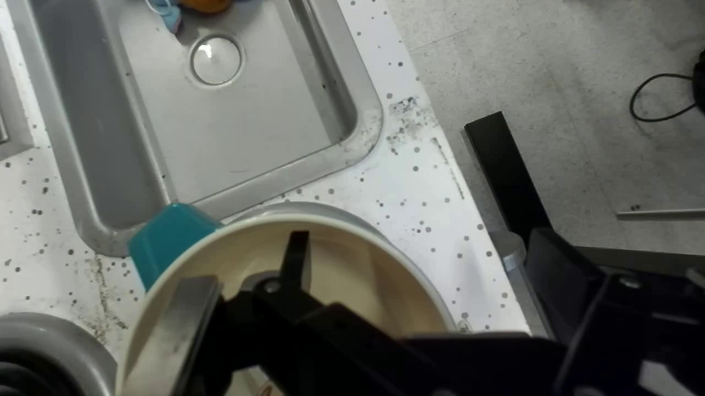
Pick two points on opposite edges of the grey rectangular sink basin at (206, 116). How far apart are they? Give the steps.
Physical span ~ 17.9 cm
Edge pixels: (49, 133), (353, 40)
Span in the image = sqrt((353 - 49)**2 + (133 - 40)**2) = 318 px
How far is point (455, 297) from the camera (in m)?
0.204
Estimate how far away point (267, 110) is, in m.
0.285
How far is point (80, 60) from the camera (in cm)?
25.5
